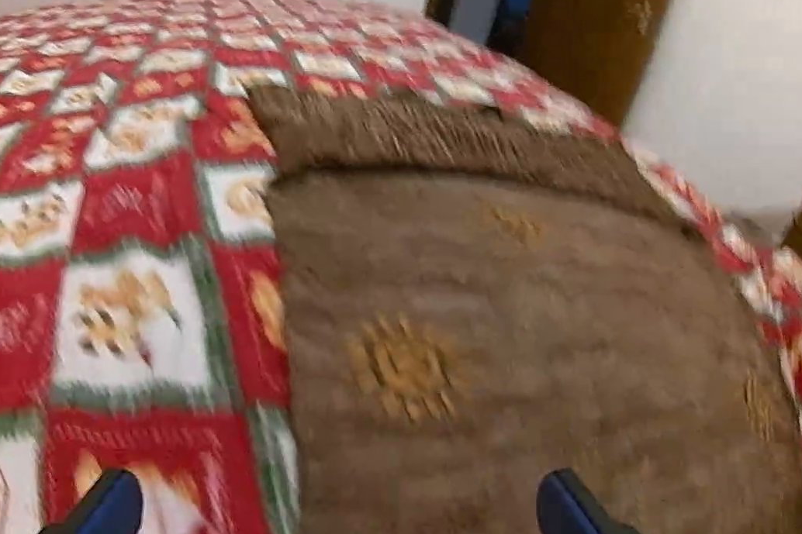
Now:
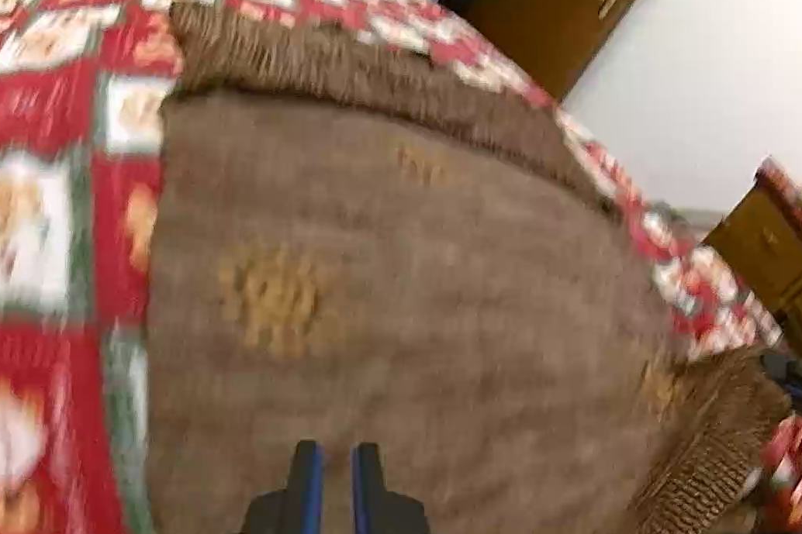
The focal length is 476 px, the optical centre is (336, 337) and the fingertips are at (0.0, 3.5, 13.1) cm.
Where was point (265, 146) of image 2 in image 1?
[368, 222]
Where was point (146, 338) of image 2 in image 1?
[291, 418]
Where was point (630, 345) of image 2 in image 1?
[727, 367]
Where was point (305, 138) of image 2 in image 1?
[403, 209]
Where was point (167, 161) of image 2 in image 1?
[282, 247]
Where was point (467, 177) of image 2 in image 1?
[557, 225]
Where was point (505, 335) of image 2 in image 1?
[615, 376]
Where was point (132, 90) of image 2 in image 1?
[231, 179]
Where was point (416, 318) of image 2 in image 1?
[535, 372]
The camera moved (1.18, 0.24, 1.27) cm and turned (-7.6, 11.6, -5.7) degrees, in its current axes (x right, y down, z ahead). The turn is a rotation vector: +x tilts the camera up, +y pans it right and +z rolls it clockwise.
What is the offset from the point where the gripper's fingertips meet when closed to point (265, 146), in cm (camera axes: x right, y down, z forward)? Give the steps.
In image 1: (368, 222)
Lens distortion: too large to triangulate
Depth by eye ≈ 22.5 cm
Right of the camera ≈ -3.6 cm
Down from the camera ≈ -9.7 cm
From the fingertips = (right, down, depth) - fingertips = (-3.6, -9.7, 22.5) - (0.0, 3.5, 13.1) = (-3.6, -13.2, 9.4) cm
Would closing now pinch that exact spot? no
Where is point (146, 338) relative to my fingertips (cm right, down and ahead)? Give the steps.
In image 1: (291, 418)
Lens distortion: too large to triangulate
Depth by eye ≈ 14.7 cm
Right of the camera ≈ -6.2 cm
Down from the camera ≈ 0.0 cm
From the fingertips = (right, down, depth) - fingertips = (-6.2, 0.0, 14.7) - (0.0, 3.5, 13.1) = (-6.2, -3.5, 1.6) cm
Would closing now pinch that exact spot? no
